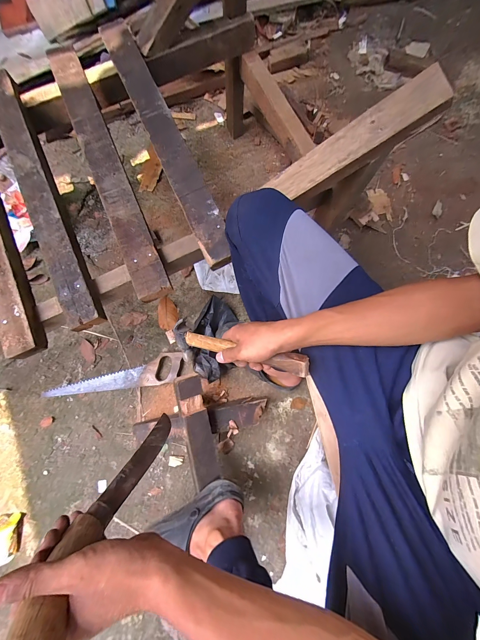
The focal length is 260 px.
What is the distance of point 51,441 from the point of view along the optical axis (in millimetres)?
756

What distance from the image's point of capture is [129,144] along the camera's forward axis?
89.5cm

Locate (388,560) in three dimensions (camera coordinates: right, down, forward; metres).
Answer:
(0.170, 0.276, 0.302)

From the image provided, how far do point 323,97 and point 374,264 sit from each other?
65.1 cm

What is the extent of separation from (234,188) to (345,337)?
2.368 ft

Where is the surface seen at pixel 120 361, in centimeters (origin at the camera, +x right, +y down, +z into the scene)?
(-36.0, 12.6, 79.1)

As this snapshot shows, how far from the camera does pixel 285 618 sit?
228mm

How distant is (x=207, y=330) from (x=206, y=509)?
16.32 inches

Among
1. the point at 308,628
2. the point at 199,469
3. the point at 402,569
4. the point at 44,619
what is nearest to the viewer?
the point at 44,619

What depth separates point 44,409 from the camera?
0.766 meters

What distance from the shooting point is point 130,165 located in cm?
89.0

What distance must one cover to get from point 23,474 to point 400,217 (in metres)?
1.414

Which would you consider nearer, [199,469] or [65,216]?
[65,216]

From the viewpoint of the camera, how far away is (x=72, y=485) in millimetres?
734

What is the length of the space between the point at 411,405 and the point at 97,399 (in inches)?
30.77

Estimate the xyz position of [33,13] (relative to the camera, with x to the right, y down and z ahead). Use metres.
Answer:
(-0.656, -0.972, 0.830)

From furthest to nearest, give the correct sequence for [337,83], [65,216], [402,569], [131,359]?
1. [337,83]
2. [131,359]
3. [65,216]
4. [402,569]

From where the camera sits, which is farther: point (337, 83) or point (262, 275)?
point (337, 83)

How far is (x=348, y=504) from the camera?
333mm

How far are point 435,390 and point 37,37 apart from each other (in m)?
1.458

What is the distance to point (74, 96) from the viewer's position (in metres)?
0.537

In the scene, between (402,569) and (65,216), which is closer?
(402,569)

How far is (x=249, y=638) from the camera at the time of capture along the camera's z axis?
0.212 metres
